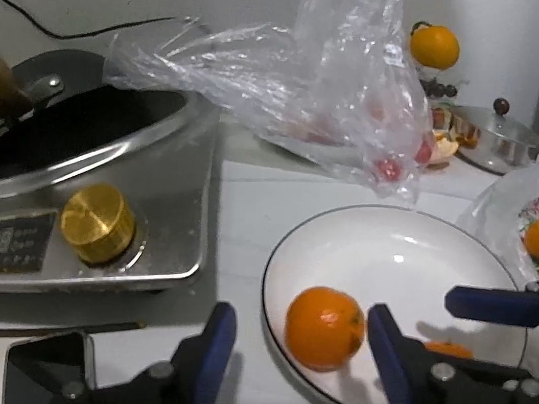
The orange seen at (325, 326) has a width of 41 mm.
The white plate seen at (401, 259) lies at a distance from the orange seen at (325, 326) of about 121 mm.
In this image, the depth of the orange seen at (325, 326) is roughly 145 mm.
